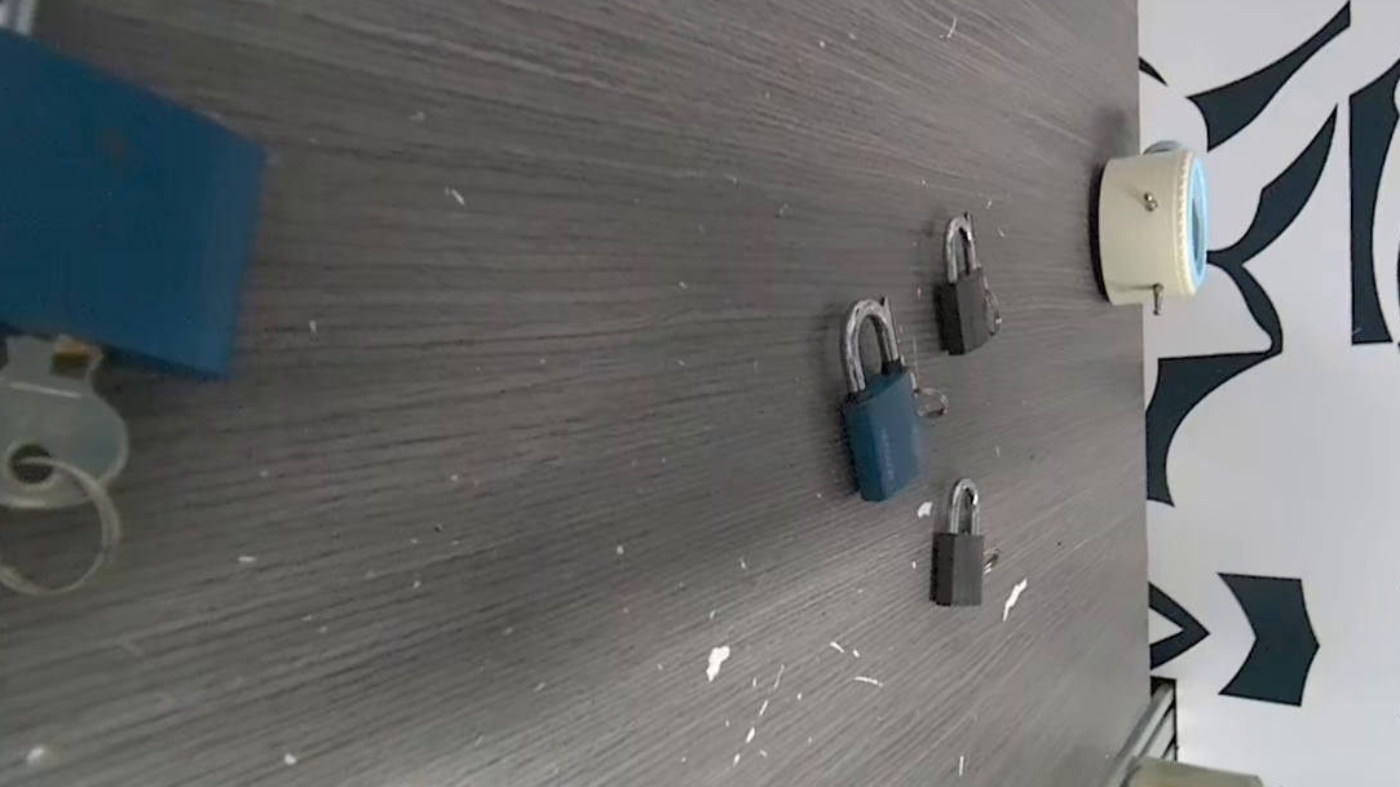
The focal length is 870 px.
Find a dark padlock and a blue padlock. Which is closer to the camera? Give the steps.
Dark padlock: at (963, 558), depth ≈ 36.5 cm
Blue padlock: at (886, 451), depth ≈ 30.0 cm
Comparison: 30.0 < 36.5
Answer: blue padlock
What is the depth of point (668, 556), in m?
0.231
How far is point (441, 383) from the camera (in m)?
0.175
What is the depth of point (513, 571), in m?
0.190
